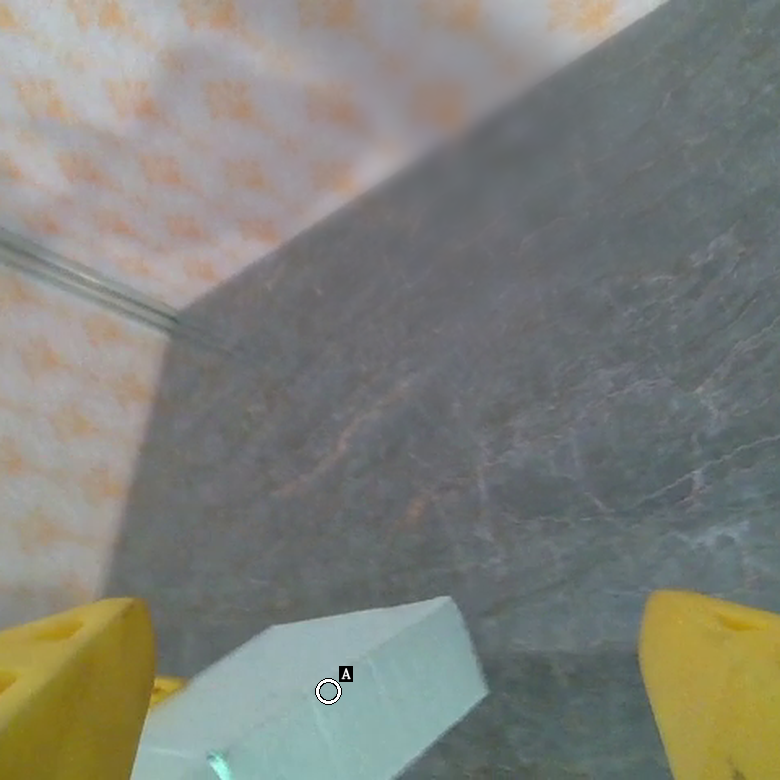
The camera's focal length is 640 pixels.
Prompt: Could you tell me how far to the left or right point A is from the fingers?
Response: Left 2.1 cm

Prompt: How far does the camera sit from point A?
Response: 21.1 cm

